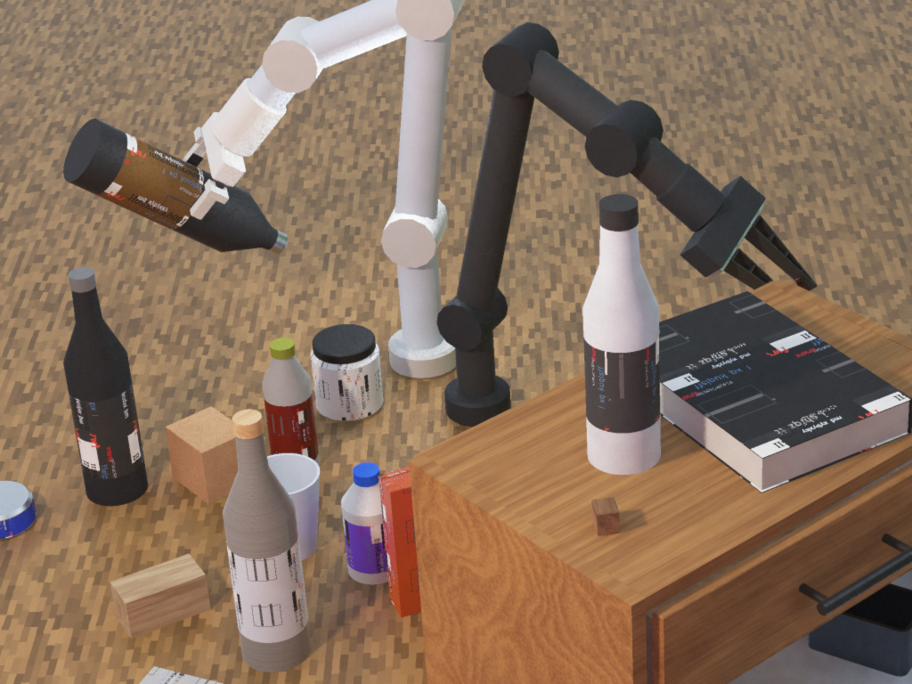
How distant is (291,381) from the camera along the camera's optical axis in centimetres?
255.0

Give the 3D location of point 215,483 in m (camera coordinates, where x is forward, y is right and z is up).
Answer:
(2.564, -0.289, -0.170)

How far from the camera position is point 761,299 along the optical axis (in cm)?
195.5

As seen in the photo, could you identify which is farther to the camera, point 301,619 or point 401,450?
point 401,450

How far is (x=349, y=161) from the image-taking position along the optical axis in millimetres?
3384

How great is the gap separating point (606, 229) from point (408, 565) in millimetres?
789

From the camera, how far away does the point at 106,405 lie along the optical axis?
8.234 ft

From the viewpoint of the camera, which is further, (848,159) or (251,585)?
(848,159)

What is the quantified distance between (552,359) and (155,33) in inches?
55.61

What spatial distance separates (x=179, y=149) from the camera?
3.462 meters

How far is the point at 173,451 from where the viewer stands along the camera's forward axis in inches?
102.21

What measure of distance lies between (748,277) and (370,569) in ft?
1.758

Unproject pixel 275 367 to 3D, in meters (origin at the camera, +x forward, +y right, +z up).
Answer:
(2.550, -0.216, -0.030)

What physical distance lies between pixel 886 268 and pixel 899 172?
309mm

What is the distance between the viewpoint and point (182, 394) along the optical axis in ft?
9.177

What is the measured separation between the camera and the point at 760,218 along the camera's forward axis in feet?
7.839

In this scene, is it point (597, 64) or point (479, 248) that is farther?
point (597, 64)
